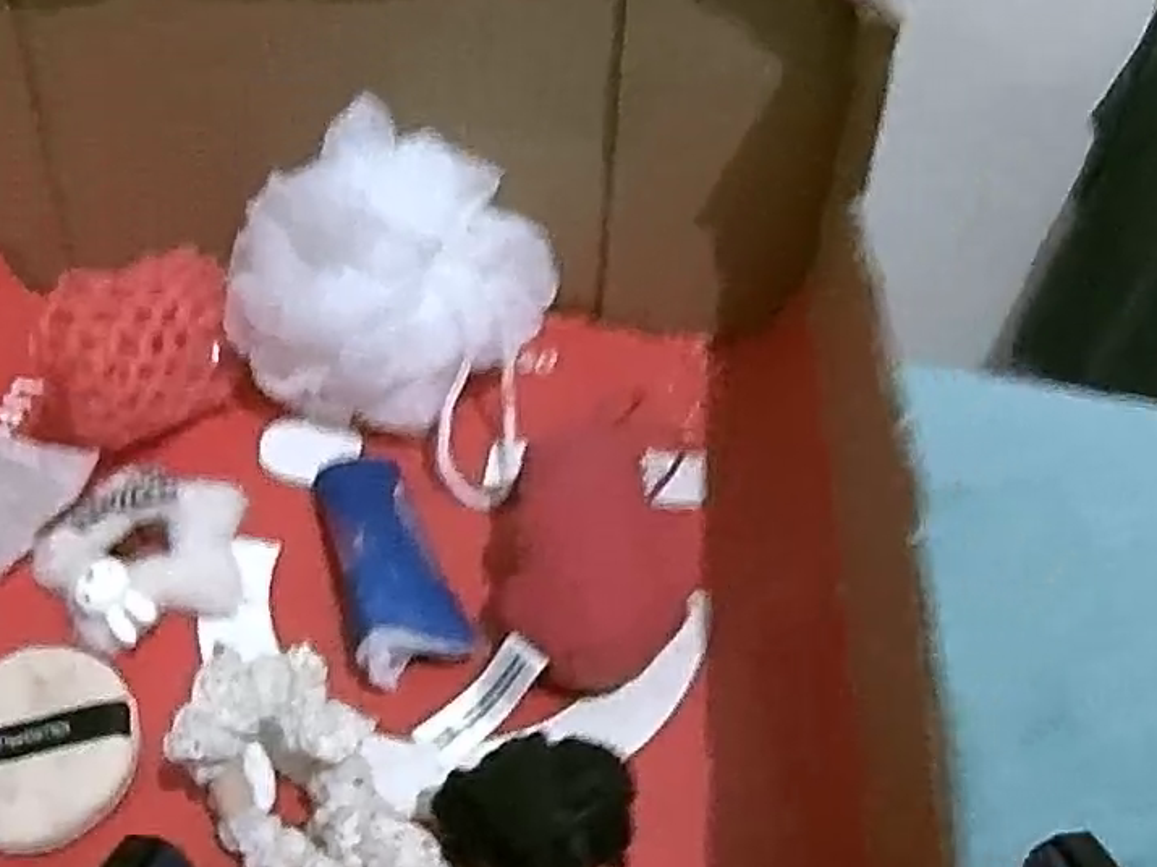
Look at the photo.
(1) If the picture were rotated 90 degrees clockwise, would the cream scrunchie at x=321, y=798 appear below or above the round powder puff?
A. below B. above
Solution: A
(2) To bring the cream scrunchie at x=321, y=798 horizontally closer to the round powder puff, is moving it leftward in the image the wrong way?
A. yes B. no
Solution: B
